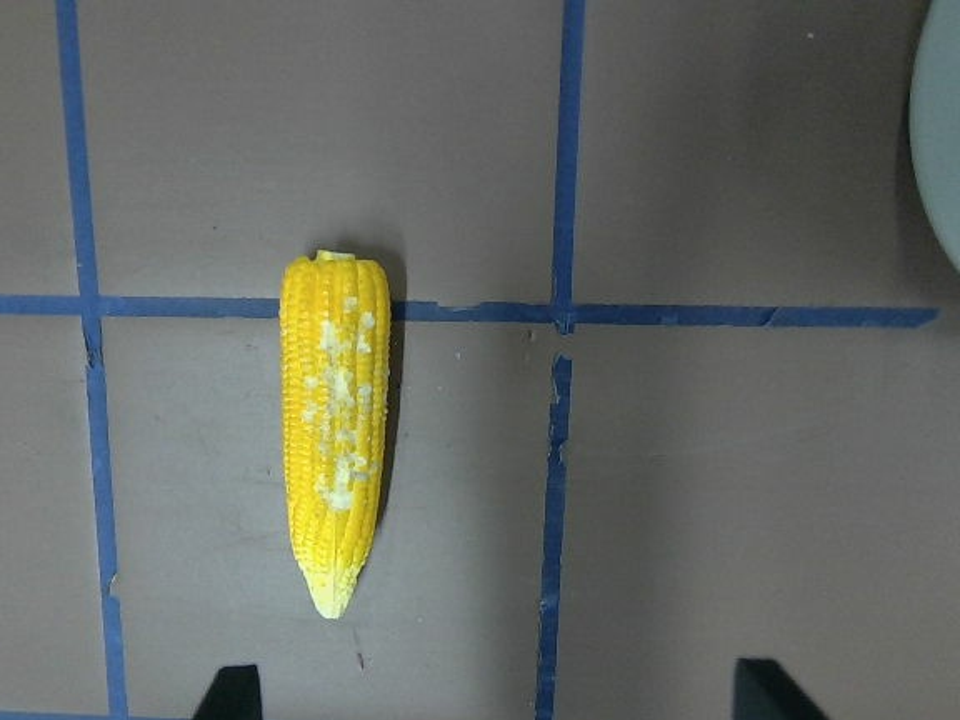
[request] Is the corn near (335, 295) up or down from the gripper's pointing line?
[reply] up
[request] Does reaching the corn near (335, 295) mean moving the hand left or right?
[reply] left
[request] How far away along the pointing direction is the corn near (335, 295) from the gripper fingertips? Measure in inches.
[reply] 7.6 in
